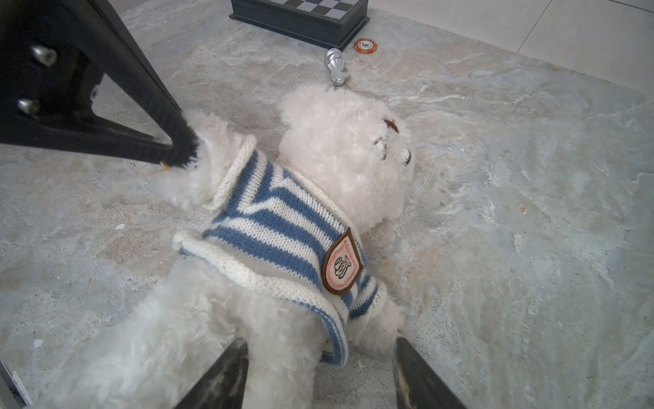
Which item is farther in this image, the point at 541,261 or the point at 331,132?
the point at 541,261

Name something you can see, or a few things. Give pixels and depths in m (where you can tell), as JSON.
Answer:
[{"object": "blue-and-white striped knitted sweater", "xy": [276, 220], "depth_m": 0.131}, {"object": "orange chip", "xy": [365, 45], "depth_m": 0.400}, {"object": "folded chessboard", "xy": [304, 13]}, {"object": "brown-edged badge", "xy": [341, 265], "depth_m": 0.146}]

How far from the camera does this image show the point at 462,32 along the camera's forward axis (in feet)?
1.419

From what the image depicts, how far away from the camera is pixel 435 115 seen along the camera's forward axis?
12.74 inches

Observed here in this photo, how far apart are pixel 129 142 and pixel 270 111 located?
0.247 metres

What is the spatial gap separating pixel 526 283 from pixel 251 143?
10.73 inches

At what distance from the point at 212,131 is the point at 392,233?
0.629ft

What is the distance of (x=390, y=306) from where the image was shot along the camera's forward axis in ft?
0.605

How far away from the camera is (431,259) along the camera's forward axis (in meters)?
0.231

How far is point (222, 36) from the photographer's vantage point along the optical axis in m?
0.425

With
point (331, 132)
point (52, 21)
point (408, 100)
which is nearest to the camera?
point (52, 21)

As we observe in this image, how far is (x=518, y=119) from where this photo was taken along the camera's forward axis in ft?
1.045

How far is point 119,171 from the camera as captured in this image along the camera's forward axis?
0.940ft

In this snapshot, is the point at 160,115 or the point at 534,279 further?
the point at 534,279

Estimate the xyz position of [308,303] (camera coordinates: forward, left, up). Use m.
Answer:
(0.118, 0.003, -0.040)

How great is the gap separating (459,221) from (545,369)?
0.434ft

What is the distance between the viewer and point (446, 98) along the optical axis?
339 millimetres

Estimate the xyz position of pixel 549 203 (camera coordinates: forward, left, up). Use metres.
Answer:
(0.258, -0.264, 0.017)
